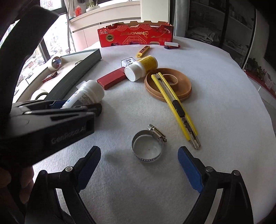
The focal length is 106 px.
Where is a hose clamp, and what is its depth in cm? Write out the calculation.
Location: (147, 148)
Edge pixels: (136, 133), (160, 155)
Span in pixels = √((160 − 136)² + (155 − 133)²) = 33 px
True span ≈ 3.8 cm
Distance from the camera = focal length × true span ÷ span in pixels = 106 × 3.8 ÷ 33 = 12.2 cm
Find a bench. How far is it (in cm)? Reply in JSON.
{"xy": [215, 103], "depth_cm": 15.7}
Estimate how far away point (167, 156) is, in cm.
11.3
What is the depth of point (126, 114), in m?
0.150
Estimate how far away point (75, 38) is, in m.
1.067
